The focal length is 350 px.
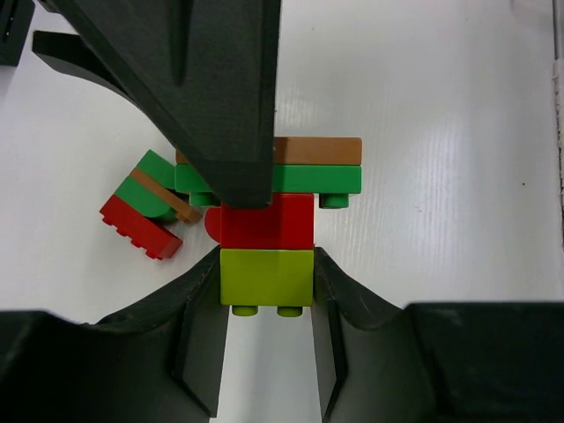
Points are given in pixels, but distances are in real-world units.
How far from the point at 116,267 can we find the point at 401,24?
0.358 meters

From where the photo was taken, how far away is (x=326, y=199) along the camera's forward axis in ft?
0.400

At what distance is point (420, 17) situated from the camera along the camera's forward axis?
344 millimetres

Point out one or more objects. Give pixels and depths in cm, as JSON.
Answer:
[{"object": "yellow-green brick", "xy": [267, 275], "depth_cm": 11.8}]

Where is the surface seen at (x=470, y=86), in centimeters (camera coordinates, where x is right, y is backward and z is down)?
(17.7, -32.7, -12.0)

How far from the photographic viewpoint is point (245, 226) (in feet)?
0.388

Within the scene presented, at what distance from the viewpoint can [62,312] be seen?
296mm

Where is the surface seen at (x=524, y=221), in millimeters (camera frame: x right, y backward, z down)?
(210, -300, 9)

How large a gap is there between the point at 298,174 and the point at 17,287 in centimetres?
31.3

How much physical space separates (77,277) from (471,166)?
36.6cm

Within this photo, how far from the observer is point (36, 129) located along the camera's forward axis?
1.087 ft

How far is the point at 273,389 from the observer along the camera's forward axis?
28.0 cm

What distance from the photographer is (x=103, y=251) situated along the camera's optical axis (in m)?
0.306

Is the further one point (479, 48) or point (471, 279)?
point (479, 48)

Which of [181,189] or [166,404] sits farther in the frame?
[181,189]

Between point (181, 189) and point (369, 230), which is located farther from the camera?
point (369, 230)

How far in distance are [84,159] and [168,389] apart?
31.7cm

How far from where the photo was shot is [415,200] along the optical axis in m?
0.307
